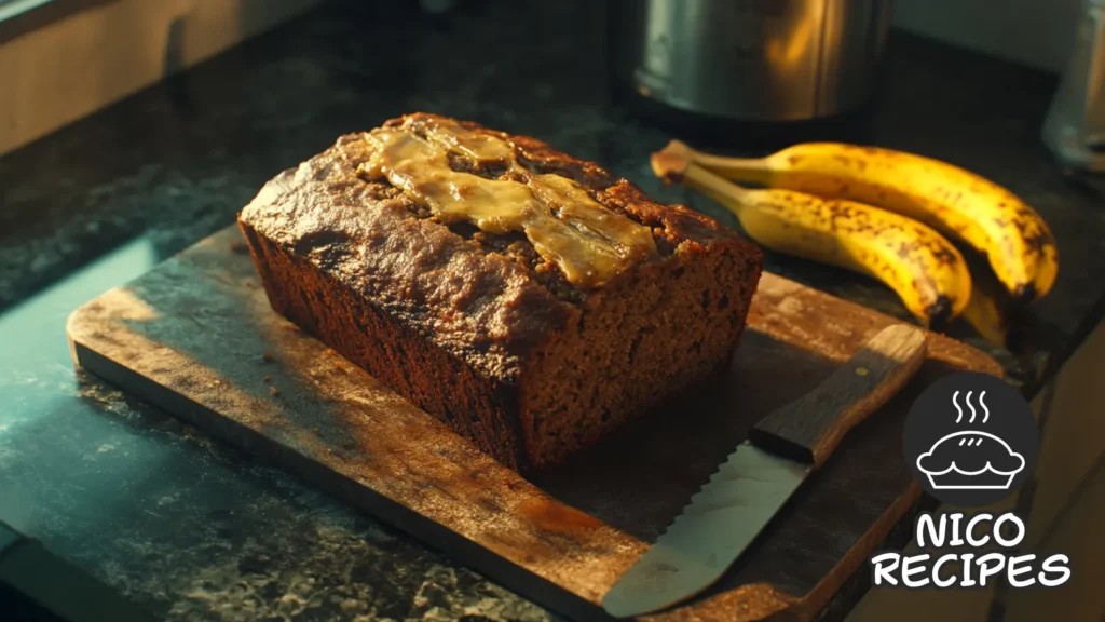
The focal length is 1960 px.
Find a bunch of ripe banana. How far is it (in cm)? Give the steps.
Pixel: (881, 233)
Edge pixels: (652, 158), (1056, 267)
Size in pixels = √((1056 - 652)² + (267 - 158)²) = 418 px
Real size ≈ 18.3 cm
Depth = focal length × real size / size in pixels = 1960 × 18.3 / 418 = 85.8 cm
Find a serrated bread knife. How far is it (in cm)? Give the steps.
Pixel: (764, 475)
Edge pixels: (615, 617), (918, 328)
Size in pixels = √((918 - 615)² + (617 - 328)²) = 419 px
Real size ≈ 15.3 cm
Depth = focal length × real size / size in pixels = 1960 × 15.3 / 419 = 71.6 cm
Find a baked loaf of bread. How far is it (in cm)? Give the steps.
Pixel: (500, 282)
Edge pixels: (239, 216), (734, 345)
Size in pixels = √((734 - 239)² + (345 - 216)²) = 512 px
Real size ≈ 19.7 cm
Depth = focal length × real size / size in pixels = 1960 × 19.7 / 512 = 75.4 cm
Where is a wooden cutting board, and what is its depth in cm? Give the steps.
Pixel: (478, 499)
Edge pixels: (74, 353), (910, 505)
Size in pixels = √((910 - 74)² + (505 - 353)²) = 850 px
Real size ≈ 32.4 cm
Depth = focal length × real size / size in pixels = 1960 × 32.4 / 850 = 74.7 cm
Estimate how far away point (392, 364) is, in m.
0.769
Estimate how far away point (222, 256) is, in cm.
85.4
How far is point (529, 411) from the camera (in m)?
0.720
